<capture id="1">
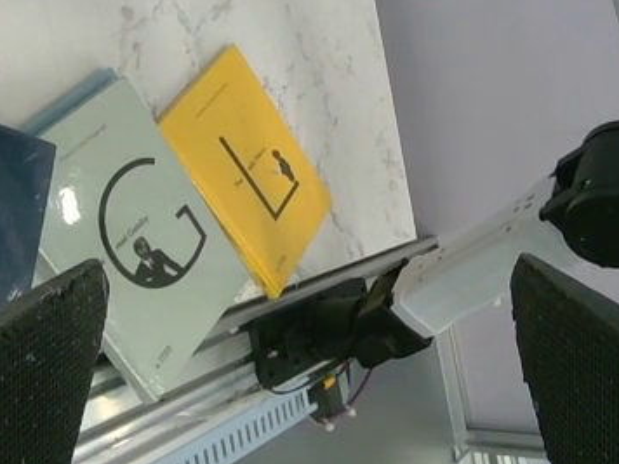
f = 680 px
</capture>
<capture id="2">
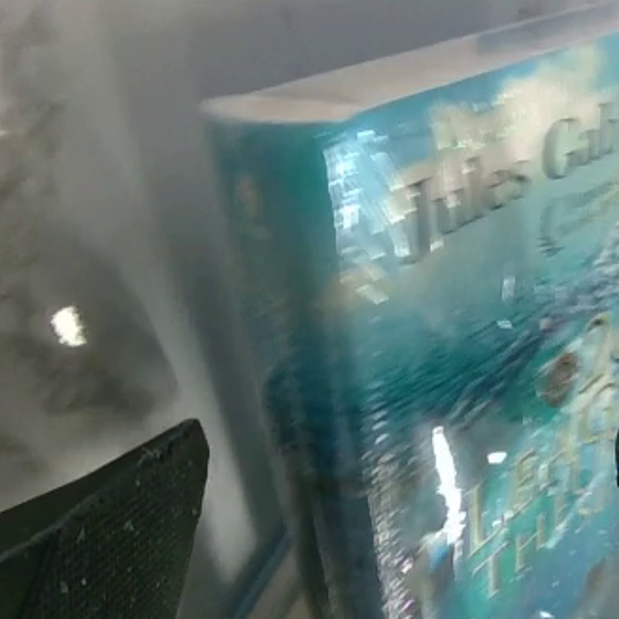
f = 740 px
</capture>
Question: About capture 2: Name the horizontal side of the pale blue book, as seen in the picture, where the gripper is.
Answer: left

